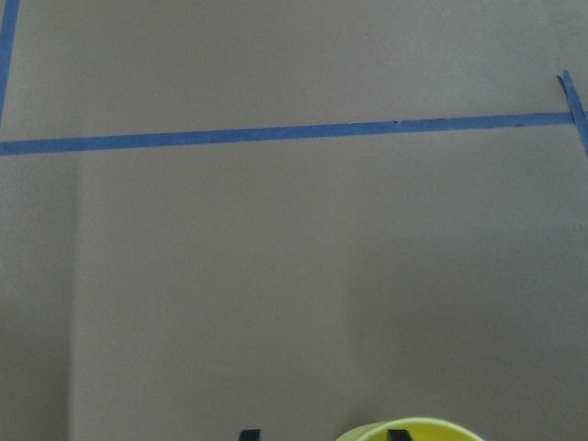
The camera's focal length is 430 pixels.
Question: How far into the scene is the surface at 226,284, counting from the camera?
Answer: About 25.1 centimeters.

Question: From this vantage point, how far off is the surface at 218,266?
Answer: About 25.4 centimeters.

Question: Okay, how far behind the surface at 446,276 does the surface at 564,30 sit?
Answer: About 7.2 centimeters.

